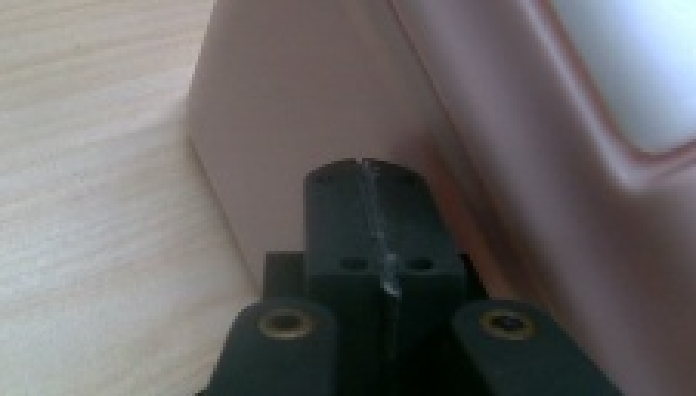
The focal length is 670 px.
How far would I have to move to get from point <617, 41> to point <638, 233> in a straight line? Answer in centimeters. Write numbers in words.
two centimetres
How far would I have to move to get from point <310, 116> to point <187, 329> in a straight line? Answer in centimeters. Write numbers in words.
nine centimetres
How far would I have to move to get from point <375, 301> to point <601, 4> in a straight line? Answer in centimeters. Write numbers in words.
four centimetres
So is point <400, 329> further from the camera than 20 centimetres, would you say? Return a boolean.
false
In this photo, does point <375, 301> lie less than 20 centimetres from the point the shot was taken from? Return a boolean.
true
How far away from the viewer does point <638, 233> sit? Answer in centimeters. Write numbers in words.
eight centimetres
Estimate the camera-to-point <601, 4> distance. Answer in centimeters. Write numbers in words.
eight centimetres
